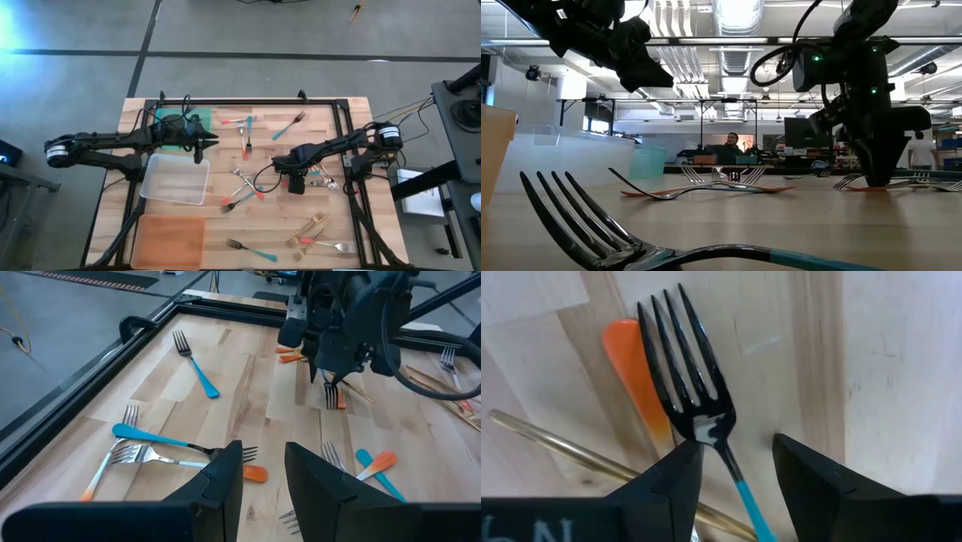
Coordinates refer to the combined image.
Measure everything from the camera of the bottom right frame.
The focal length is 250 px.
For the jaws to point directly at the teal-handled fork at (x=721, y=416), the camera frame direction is up.
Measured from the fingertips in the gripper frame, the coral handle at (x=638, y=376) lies 0.041m left, 0.033m up and 0.006m back.
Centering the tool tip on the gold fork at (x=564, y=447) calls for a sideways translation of 0.078m left.
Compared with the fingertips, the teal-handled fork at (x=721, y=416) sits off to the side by 0.010m left.
